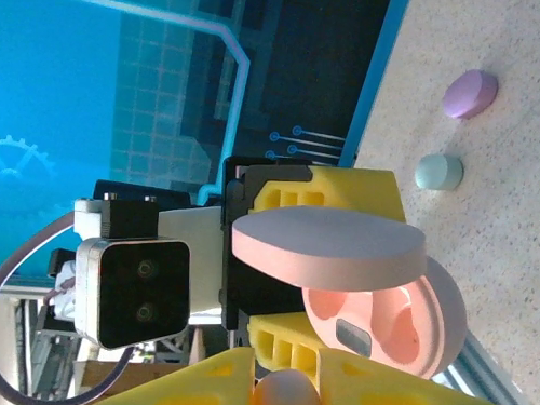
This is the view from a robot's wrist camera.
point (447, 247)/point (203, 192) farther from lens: point (203, 192)
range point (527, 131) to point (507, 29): 11.8 centimetres
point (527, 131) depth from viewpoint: 38.5 centimetres
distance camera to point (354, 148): 76.6 centimetres
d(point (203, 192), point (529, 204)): 56.0 centimetres
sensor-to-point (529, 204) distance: 37.3 centimetres
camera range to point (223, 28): 68.1 centimetres
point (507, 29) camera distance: 42.6 centimetres
